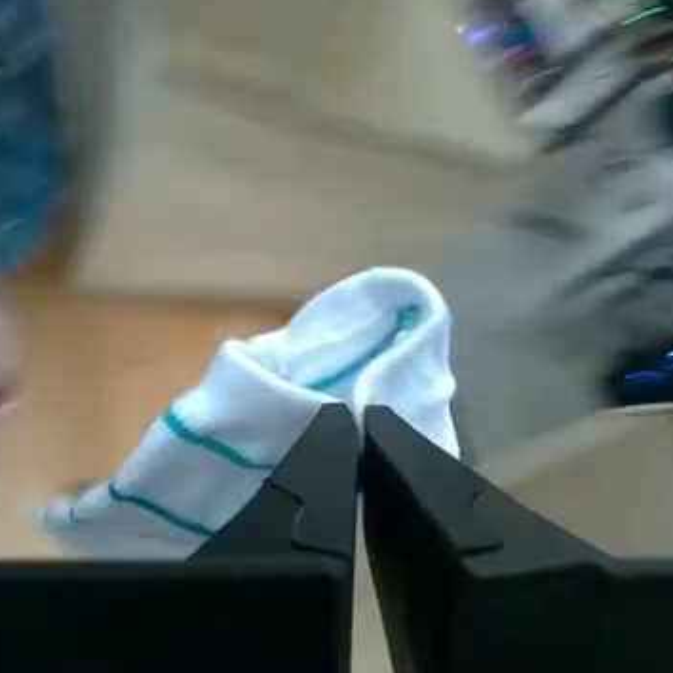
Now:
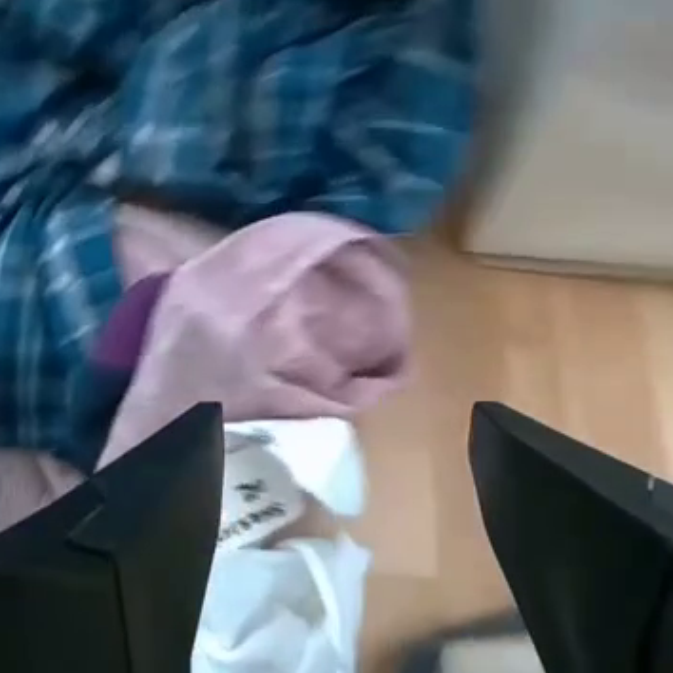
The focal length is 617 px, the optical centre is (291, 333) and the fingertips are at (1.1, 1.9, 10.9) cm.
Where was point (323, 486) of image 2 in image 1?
out of view
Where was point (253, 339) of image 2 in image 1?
out of view
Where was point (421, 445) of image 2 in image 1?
[42, 457]
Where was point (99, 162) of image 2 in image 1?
out of view
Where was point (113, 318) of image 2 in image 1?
out of view
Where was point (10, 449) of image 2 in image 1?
out of view
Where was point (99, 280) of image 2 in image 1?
out of view
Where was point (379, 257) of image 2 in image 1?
out of view
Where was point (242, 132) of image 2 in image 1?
out of view
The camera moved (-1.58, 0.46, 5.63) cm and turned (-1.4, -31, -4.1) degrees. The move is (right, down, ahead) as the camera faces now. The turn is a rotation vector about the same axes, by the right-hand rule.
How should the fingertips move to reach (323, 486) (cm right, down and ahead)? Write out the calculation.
Same point in image 1: out of view, so can't triangulate
Estimated depth ≈ 23.4 cm
Right of the camera = (x - centre x) × depth / focal length = (323 - 291) × 23.4 / 617 = 1.2 cm
Down from the camera = (y - centre y) × depth / focal length = (486 - 333) × 23.4 / 617 = 5.8 cm
Offset = (right, down, depth) - fingertips = (1.2, 5.8, 23.4) - (1.1, 1.9, 10.9) = (0.1, 3.9, 12.5) cm
Between the fingers? no
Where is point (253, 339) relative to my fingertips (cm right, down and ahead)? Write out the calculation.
Same point in image 1: out of view, so can't triangulate
Estimated depth ≈ 23.5 cm
Right of the camera = (x - centre x) × depth / focal length = (253 - 291) × 23.5 / 617 = -1.4 cm
Down from the camera = (y - centre y) × depth / focal length = (339 - 333) × 23.5 / 617 = 0.2 cm
Offset = (right, down, depth) - fingertips = (-1.4, 0.2, 23.5) - (1.1, 1.9, 10.9) = (-2.5, -1.7, 12.6) cm
Between the fingers? no
